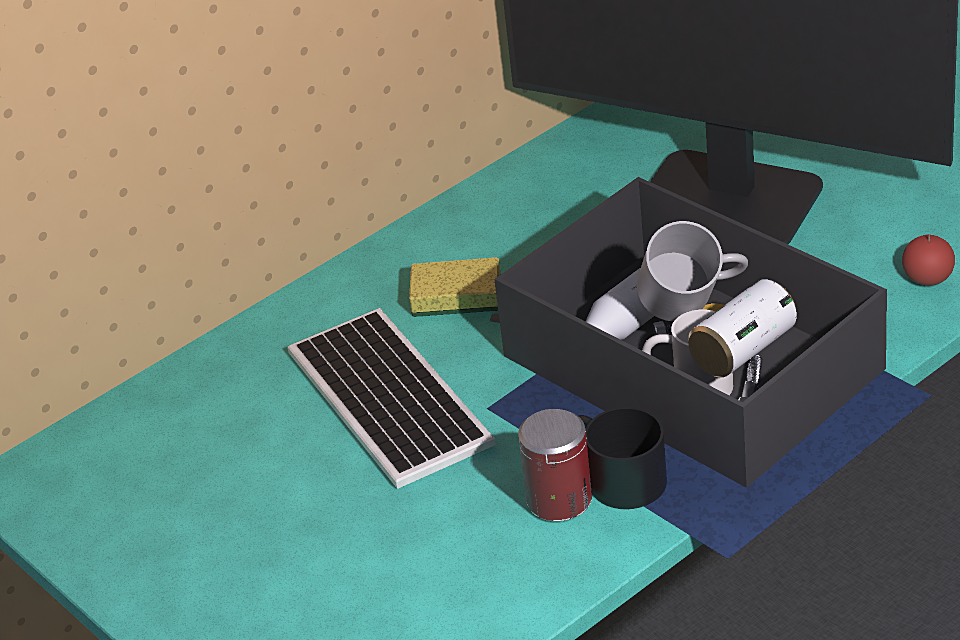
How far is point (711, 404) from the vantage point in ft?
8.07

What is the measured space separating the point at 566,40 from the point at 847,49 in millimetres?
384

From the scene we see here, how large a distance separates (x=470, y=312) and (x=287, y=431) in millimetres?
296

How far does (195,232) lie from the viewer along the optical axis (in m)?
2.73

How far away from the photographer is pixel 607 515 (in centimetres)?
248.3

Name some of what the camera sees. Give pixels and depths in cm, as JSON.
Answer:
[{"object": "monitor", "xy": [753, 83], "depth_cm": 277.9}, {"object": "can", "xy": [555, 465], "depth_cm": 242.5}]

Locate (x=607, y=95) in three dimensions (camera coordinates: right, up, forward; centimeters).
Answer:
(16.6, 29.3, 289.7)

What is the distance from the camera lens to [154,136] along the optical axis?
8.613 ft

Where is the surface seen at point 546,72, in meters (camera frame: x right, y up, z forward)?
(0.087, 0.326, 2.920)

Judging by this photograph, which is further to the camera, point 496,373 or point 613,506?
point 496,373

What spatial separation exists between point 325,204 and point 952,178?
2.692 ft

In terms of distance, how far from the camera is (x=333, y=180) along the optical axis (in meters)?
2.86

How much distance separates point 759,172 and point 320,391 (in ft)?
2.23

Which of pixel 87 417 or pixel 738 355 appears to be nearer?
pixel 738 355

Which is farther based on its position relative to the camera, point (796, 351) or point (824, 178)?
point (824, 178)

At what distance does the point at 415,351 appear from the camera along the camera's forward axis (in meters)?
2.72

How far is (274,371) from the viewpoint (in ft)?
9.00

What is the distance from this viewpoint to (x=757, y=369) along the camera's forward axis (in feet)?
8.59
